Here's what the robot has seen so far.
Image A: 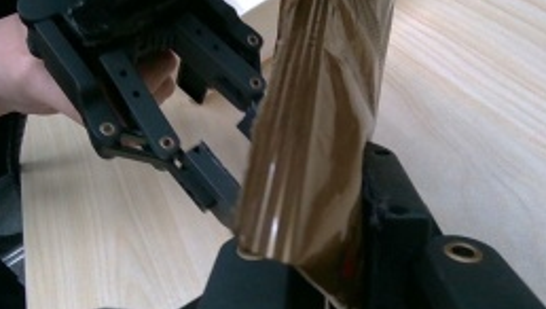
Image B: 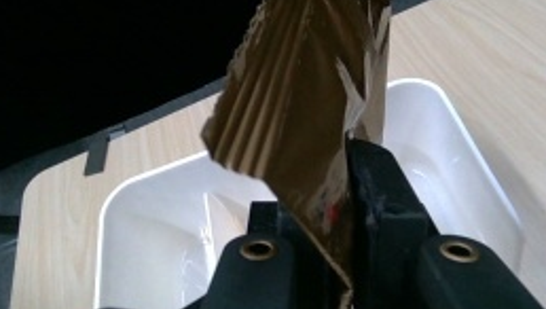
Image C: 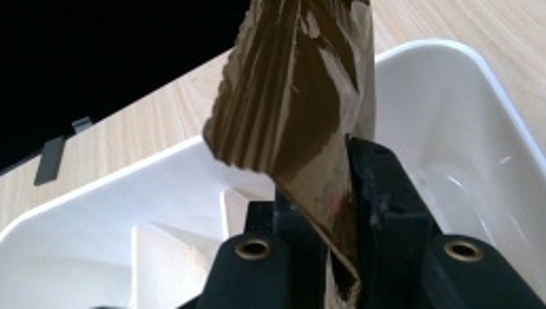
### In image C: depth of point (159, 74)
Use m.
1.086 m

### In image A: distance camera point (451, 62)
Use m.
0.279 m

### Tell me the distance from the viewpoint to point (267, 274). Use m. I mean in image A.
0.069 m

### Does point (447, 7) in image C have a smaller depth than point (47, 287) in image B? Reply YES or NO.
YES

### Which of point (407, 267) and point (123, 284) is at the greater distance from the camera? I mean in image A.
Point (123, 284)

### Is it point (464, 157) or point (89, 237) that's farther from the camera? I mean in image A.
Point (89, 237)

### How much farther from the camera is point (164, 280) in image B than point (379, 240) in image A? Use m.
0.268 m

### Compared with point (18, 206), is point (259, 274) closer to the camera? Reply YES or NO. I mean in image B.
YES

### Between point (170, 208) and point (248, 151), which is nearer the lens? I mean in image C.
Point (248, 151)

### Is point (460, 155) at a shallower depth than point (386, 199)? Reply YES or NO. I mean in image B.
NO

